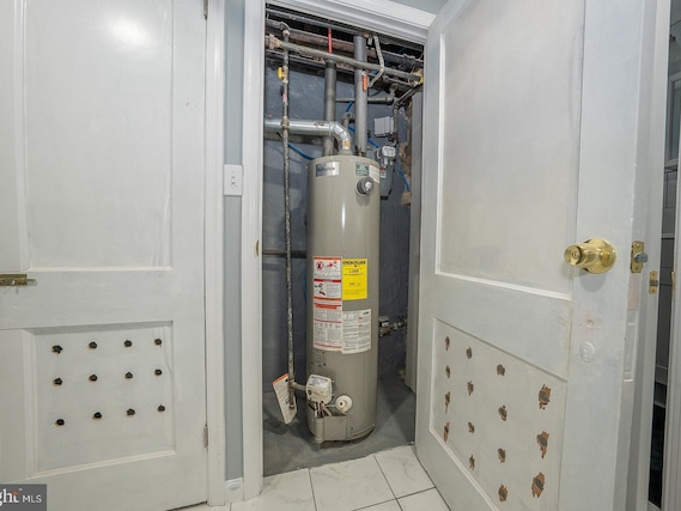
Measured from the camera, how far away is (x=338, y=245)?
1.23 metres

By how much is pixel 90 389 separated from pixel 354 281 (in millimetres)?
970

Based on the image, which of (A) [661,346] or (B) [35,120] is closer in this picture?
(B) [35,120]

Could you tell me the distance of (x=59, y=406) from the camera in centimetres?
89

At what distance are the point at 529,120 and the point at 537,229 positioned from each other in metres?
0.27

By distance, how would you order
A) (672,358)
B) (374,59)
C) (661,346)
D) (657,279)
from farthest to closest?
(374,59)
(661,346)
(672,358)
(657,279)

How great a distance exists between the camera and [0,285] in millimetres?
830

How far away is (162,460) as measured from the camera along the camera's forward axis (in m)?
0.96

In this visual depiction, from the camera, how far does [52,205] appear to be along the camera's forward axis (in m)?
0.85

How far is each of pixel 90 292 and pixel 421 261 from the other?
1.15 meters

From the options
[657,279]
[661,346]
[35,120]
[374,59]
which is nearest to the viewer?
[657,279]

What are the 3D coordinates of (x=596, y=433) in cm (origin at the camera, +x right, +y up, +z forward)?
(49, -34, 52)

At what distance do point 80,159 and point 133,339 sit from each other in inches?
22.8

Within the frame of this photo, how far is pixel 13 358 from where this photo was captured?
848mm

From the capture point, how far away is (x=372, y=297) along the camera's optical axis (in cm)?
130

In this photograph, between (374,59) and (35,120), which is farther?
(374,59)

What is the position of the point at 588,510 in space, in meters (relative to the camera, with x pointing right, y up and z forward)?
(0.49, -0.50, 0.53)

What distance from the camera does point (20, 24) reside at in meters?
0.81

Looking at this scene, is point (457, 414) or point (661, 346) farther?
point (661, 346)

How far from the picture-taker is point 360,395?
1297 millimetres

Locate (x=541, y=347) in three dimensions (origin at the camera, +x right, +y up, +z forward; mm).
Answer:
(465, -212, 629)

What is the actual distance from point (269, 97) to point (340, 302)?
4.40 feet

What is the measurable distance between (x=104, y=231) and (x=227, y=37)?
750 mm
